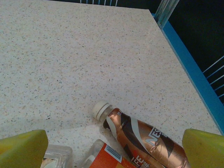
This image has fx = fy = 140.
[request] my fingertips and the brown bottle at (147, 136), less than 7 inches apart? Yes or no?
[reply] Yes.
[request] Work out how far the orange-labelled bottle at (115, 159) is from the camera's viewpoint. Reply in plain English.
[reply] The camera is separated from the orange-labelled bottle at (115, 159) by 6.1 inches.
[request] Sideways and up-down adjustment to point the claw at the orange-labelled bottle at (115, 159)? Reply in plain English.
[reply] The planar move that aligns the end effector with the orange-labelled bottle at (115, 159) is 0.1 inches right and 2.9 inches down.
